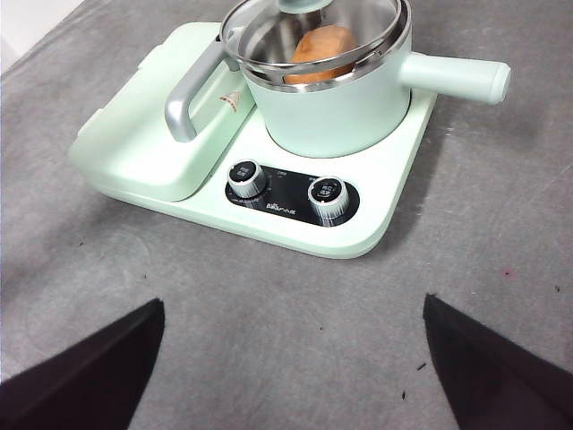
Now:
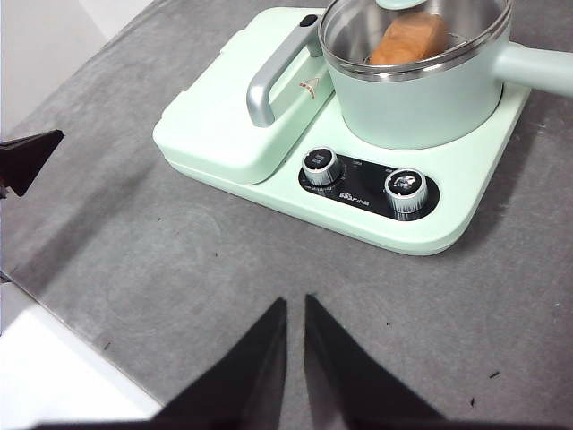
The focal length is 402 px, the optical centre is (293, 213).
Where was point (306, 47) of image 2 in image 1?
[224, 62]
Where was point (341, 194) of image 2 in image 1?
[268, 205]
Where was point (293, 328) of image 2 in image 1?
[229, 344]
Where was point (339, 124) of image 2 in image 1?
[263, 135]
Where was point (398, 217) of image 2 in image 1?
[324, 223]
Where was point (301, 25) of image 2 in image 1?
[217, 40]
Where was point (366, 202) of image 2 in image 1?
[292, 211]
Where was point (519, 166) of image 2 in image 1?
[432, 167]
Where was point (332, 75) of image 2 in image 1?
[251, 88]
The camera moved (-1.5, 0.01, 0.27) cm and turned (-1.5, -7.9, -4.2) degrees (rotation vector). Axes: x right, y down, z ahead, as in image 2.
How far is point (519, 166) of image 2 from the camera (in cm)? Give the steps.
Match in image 1: (432, 167)
Lens distortion: small
With the camera's turn undone = (432, 167) rotated by (1.5, 7.9, 4.2) degrees = (502, 166)
Shift in x = 502 − 519 = -17 px
Pixels from centre = 502 − 293 = 209 px
Depth = (focal length × move right − pixels from centre × move ahead) ÷ shift = (402 × (-1.5) − 209 × 0.27) ÷ (-17) = (-603 − 56.43) ÷ (-17) = -659.43 ÷ (-17) = 38.8 cm
